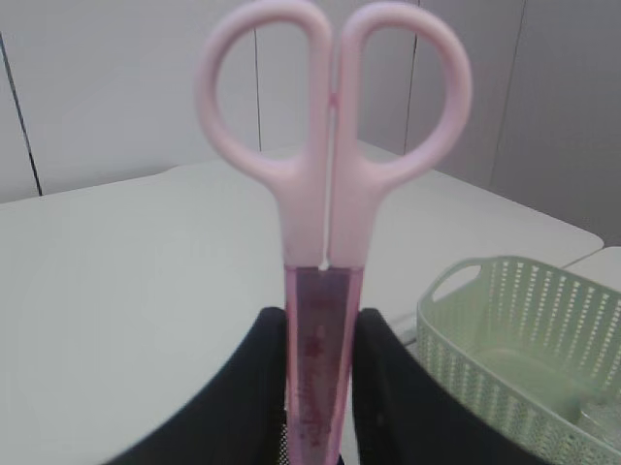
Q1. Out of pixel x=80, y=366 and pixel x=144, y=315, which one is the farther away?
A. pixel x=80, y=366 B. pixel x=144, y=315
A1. B

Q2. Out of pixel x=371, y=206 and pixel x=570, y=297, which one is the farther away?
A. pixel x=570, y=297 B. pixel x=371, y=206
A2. A

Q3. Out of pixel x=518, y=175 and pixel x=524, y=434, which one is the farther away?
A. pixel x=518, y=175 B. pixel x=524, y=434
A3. A

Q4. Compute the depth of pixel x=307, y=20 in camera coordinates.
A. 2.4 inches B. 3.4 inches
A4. B

